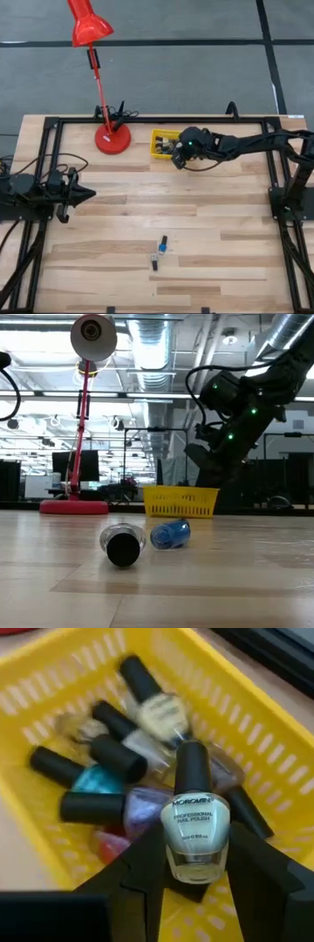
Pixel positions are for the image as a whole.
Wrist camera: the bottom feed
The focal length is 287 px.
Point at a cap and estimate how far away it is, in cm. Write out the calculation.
Pixel: (192, 767)
Edge pixels: (176, 768), (208, 765)
Apparent span = √((208 − 176)² + (768 − 765)²) = 32 px
Physical span ≈ 1.4 cm
Distance from the camera = focal length × physical span ÷ apparent span = 287 × 1.4 ÷ 32 = 12.6 cm
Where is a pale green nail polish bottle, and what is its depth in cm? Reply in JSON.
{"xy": [194, 835], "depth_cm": 9.3}
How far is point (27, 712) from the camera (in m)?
0.154
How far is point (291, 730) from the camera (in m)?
0.118
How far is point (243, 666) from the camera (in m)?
0.208
